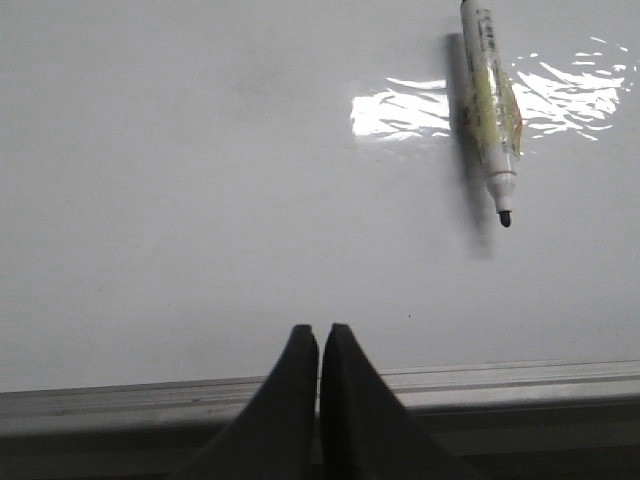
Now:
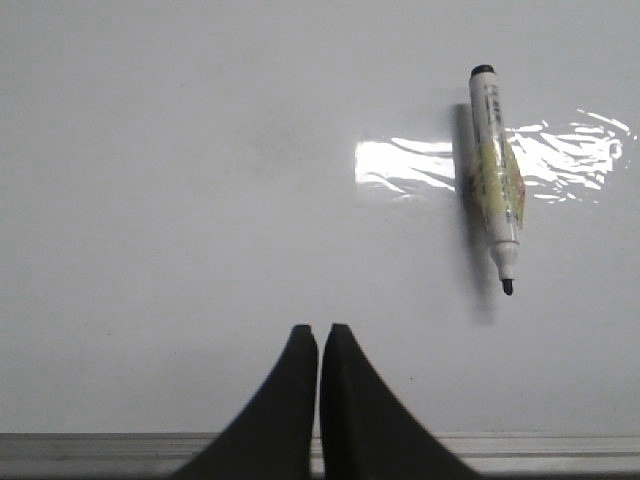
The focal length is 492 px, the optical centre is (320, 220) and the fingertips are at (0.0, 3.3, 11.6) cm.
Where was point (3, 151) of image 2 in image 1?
out of view
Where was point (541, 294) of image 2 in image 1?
[540, 224]
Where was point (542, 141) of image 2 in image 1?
[541, 70]
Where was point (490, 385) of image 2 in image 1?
[490, 318]
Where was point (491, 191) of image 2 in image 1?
[486, 121]
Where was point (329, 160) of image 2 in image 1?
[317, 102]
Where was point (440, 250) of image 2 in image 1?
[435, 187]
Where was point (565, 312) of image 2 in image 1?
[565, 241]
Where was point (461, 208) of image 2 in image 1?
[456, 143]
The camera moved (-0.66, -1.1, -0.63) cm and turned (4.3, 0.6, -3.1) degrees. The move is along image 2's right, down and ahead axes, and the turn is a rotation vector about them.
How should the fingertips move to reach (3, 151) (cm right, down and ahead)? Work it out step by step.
Match in image 1: out of view, so can't triangulate
Estimated depth ~ 28.1 cm
Right of the camera ~ -17.9 cm
Down from the camera ~ -3.9 cm
From the fingertips = (right, down, depth) - fingertips = (-17.9, -3.9, 28.1) - (0.0, 3.3, 11.6) = (-17.9, -7.2, 16.5) cm
Would the fingertips close on that exact spot? no
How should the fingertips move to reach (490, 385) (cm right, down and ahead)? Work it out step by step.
Match in image 1: (490, 318)
Lens distortion: small
With the camera's turn undone = (490, 318) rotated by (-4.3, -0.6, 3.1) degrees = (481, 366)
Disparity in y = 366 - 385 = -19 px
Pixels from centre = 366 - 220 = 146 px
Depth = (focal length * move down - pixels from centre * move ahead) / disparity = (492 * (-1.1) - 146 * (-0.63)) / (-19) = (-541.2 - (-91.98)) / (-19) = -449.22 / (-19) = 23.6 cm
Right of the camera = (x - centre x) * depth / focal length = (490 - 320) * 23.6 / 492 = 8.2 cm
Down from the camera = (y - centre y) * depth / focal length = (385 - 220) * 23.6 / 492 = 7.9 cm
From the fingertips = (right, down, depth) - fingertips = (8.2, 7.9, 23.6) - (0.0, 3.3, 11.6) = (8.2, 4.6, 12.0) cm
Would the fingertips close on that exact spot? no
